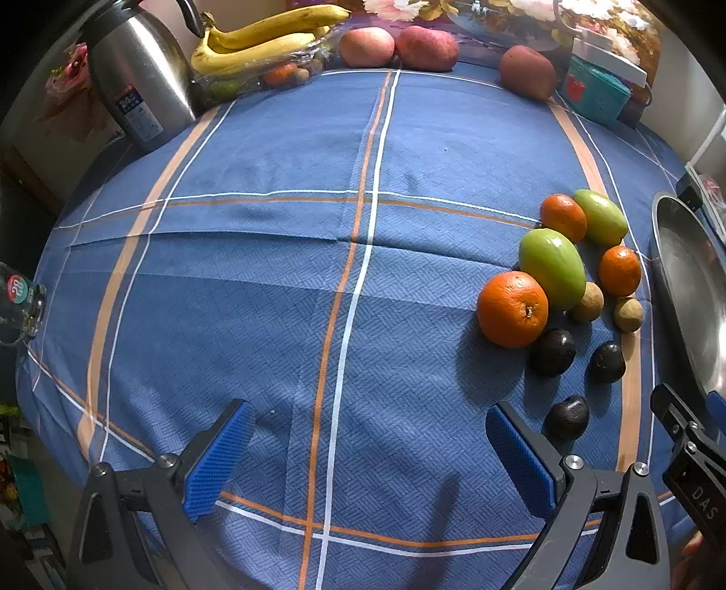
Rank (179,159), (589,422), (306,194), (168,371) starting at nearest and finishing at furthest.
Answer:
1. (589,422)
2. (168,371)
3. (306,194)
4. (179,159)

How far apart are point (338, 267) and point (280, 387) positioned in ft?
0.253

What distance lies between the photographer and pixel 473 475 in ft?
0.406

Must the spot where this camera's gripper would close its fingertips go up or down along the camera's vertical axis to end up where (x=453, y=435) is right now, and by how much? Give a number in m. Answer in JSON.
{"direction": "down", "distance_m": 0.026}

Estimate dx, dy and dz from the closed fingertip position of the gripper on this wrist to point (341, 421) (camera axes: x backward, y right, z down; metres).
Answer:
(-0.008, -0.013, 0.018)

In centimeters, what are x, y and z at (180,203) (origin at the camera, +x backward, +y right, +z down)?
(-19.6, -17.0, -10.6)

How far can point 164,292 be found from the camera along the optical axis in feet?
0.556

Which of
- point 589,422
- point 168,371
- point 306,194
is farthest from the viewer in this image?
point 306,194

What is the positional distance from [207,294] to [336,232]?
3.78 inches

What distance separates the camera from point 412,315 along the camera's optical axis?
0.152 metres

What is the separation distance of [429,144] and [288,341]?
0.610 ft

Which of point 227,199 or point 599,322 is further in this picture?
point 227,199

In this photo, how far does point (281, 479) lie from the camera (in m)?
0.130

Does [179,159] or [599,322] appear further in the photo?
[179,159]

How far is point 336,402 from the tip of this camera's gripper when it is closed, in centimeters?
2.0

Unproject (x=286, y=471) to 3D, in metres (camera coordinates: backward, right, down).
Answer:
(-0.131, -0.044, 0.082)

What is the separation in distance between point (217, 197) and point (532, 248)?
23.3 centimetres

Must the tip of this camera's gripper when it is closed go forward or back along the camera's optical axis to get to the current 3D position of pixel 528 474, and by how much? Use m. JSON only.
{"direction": "back", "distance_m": 0.062}

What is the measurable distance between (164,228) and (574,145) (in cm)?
40.8

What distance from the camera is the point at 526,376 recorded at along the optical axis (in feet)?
0.451

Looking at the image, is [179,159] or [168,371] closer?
[168,371]

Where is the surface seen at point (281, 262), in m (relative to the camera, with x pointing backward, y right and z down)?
(-0.167, -0.054, -0.036)

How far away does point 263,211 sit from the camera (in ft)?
0.595

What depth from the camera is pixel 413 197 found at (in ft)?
0.573

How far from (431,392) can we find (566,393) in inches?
3.40

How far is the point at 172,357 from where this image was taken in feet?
0.506

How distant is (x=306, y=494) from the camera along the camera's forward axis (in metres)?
0.126
